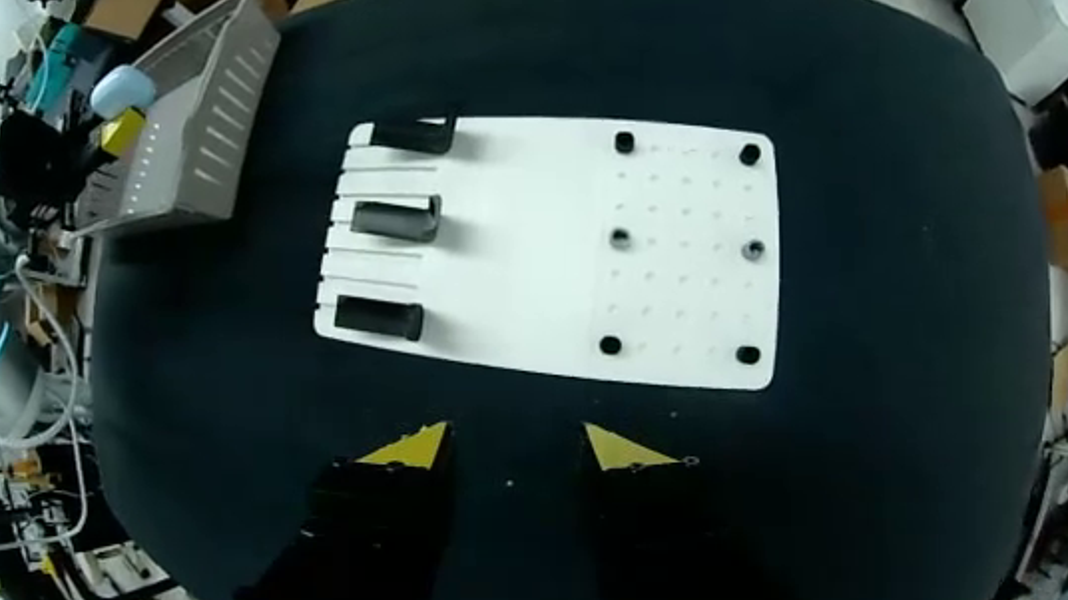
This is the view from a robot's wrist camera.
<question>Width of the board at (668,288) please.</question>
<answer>Approximately 15.9 centimetres</answer>
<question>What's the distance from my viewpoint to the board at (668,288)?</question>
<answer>Approximately 22.6 centimetres</answer>
